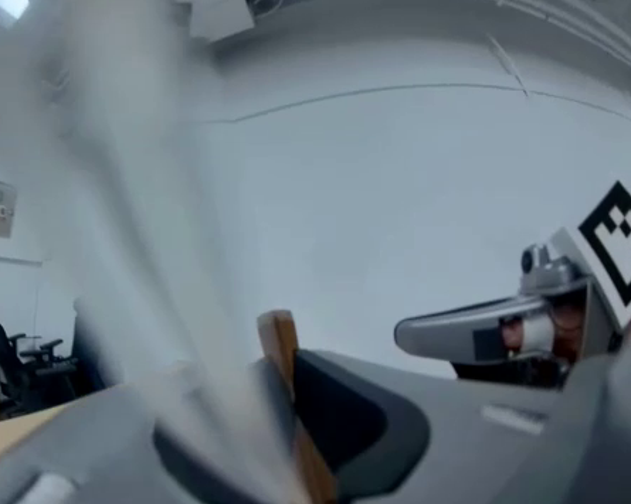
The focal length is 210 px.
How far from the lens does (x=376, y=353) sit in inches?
33.97

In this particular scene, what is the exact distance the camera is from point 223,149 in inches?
41.67

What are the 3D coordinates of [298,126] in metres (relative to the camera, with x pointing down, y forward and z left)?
(-0.659, 1.024, 0.072)

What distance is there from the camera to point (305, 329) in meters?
0.904

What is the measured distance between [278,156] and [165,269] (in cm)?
88.6

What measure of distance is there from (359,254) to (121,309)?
147.5cm

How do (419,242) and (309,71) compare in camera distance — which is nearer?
(419,242)

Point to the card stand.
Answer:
(280, 346)

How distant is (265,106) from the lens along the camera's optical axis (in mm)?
1061

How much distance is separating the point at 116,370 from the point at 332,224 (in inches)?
66.30

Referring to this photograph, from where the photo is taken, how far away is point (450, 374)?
81.7 cm

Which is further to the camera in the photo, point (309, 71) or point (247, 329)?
point (309, 71)

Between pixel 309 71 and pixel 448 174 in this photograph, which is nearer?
pixel 448 174

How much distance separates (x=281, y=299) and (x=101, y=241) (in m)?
1.434

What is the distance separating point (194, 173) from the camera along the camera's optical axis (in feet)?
3.483

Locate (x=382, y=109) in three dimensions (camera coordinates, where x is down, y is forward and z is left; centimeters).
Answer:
(-73.1, 99.1, -37.0)

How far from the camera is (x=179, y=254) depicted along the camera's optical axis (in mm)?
1014

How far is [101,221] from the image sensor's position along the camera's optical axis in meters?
1.116
